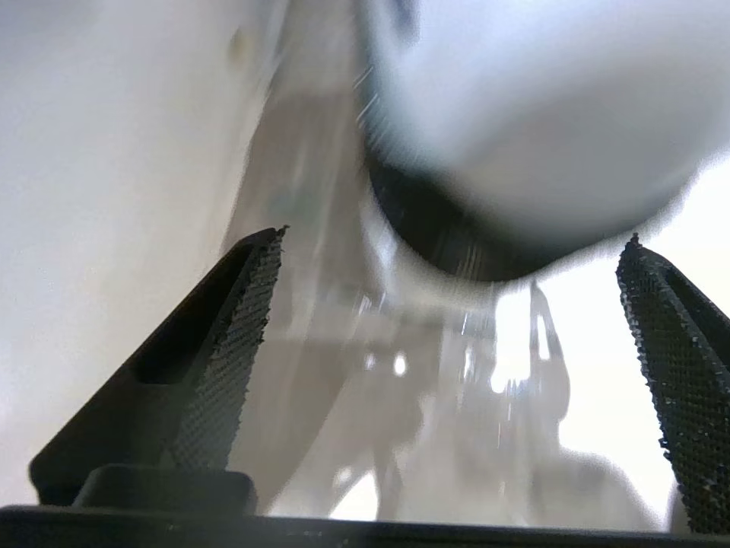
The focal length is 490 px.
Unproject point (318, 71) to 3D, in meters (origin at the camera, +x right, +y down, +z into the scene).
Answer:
(-0.025, -0.109, 0.267)

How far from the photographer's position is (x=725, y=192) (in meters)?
0.249

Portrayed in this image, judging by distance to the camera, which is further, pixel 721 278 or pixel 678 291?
pixel 721 278

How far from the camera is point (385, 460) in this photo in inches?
9.59

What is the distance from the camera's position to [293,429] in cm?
24.8

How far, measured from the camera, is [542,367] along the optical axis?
0.245 m

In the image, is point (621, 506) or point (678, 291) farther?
point (621, 506)

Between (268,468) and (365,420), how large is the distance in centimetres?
5.3

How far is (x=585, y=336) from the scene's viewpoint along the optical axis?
24.5 centimetres

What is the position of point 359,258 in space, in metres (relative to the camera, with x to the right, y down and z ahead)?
(-0.003, -0.008, 0.256)

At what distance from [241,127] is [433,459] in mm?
192

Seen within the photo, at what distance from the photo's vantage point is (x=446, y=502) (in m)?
0.240

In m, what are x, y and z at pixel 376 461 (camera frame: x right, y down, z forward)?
(0.006, 0.092, 0.244)

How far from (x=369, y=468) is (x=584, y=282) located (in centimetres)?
14.4

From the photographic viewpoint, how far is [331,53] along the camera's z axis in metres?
0.268

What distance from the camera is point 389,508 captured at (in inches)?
9.50

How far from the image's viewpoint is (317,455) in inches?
9.67

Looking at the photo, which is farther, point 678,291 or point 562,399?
point 562,399

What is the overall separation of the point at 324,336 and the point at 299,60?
5.80 inches

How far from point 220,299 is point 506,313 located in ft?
0.610

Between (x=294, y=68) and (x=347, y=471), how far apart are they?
0.691ft
